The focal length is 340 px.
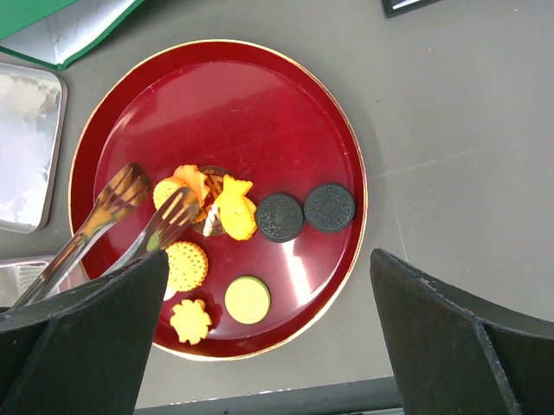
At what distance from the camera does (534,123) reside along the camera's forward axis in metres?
0.278

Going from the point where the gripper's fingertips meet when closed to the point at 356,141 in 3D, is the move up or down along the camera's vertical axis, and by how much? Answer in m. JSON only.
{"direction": "up", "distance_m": 0.078}

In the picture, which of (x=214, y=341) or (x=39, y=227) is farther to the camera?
(x=39, y=227)

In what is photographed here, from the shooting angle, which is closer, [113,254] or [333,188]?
[333,188]

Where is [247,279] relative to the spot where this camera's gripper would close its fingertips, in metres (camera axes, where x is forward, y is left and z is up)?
(0.175, 0.025, -0.046)

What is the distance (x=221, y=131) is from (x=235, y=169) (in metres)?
0.041

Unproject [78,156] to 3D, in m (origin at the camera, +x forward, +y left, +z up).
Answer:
(0.347, 0.205, 0.055)

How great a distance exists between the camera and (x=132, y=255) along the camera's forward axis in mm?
288

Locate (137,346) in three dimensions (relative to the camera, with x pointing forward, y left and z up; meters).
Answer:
(0.115, 0.048, -0.046)

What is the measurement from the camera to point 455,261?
29.2cm

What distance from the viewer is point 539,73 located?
0.277 meters

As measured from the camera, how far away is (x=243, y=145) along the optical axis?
1.088ft

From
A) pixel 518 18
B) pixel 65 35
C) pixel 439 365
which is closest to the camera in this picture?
pixel 439 365

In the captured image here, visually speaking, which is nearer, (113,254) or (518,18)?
(518,18)

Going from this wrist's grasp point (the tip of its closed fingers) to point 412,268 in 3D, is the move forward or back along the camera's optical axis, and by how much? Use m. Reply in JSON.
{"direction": "back", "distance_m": 0.031}

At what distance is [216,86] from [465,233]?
0.881 ft

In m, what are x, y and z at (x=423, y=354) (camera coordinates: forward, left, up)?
(0.097, -0.043, -0.042)

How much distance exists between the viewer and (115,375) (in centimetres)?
9.9

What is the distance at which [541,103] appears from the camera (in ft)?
0.908

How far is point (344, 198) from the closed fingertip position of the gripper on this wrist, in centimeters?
16.3

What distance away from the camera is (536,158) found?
27.8 centimetres

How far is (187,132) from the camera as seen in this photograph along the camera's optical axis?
0.345 metres

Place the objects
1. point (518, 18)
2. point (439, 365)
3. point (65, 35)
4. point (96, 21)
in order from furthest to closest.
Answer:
point (65, 35) → point (96, 21) → point (518, 18) → point (439, 365)

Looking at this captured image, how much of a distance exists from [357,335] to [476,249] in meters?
0.130

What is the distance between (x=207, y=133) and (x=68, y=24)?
201mm

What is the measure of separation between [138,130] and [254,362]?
0.267 m

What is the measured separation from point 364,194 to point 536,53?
0.183 metres
